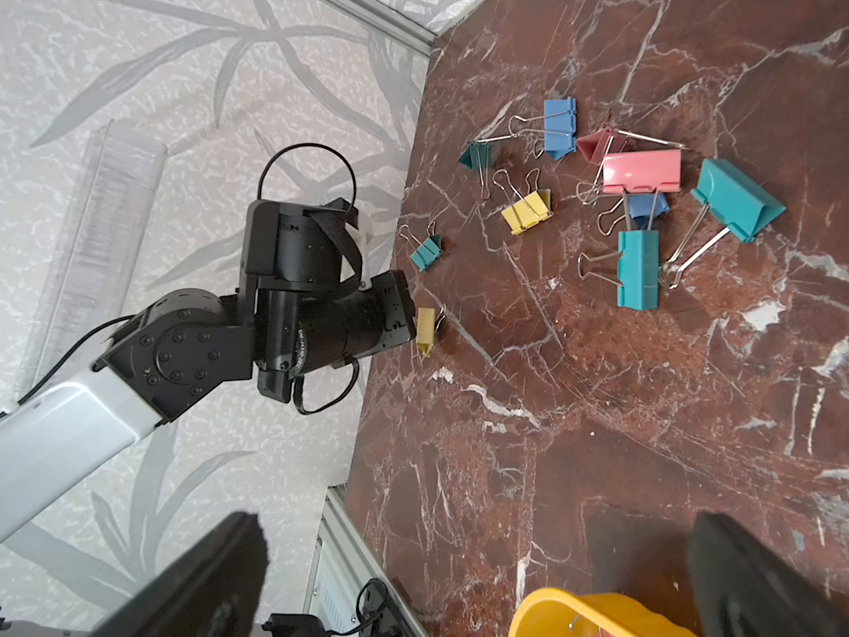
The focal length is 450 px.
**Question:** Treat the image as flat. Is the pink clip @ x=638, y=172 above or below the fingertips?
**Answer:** Above.

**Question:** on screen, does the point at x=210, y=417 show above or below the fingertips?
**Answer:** Above.

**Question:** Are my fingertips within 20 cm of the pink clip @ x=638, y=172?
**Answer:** Nope.

